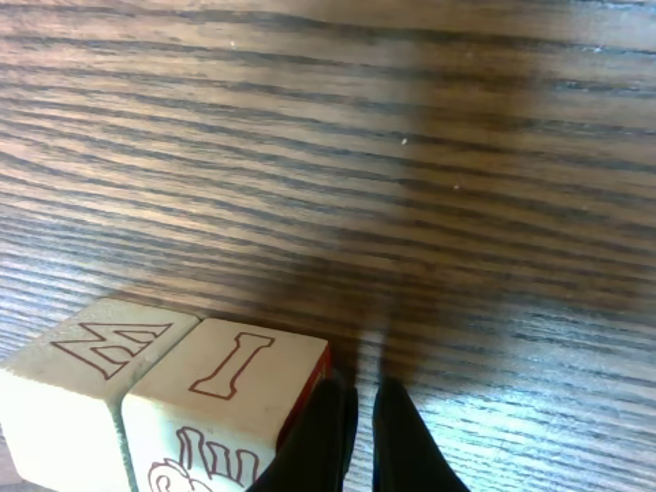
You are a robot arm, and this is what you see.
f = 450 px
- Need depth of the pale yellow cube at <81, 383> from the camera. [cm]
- ~8.6 centimetres
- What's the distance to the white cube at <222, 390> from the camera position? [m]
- ~0.084 metres
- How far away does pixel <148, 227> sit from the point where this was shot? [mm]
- ~102 millimetres
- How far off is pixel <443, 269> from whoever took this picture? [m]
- ~0.084 metres
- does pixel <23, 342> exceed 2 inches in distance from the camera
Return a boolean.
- true
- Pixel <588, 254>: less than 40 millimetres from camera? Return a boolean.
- false
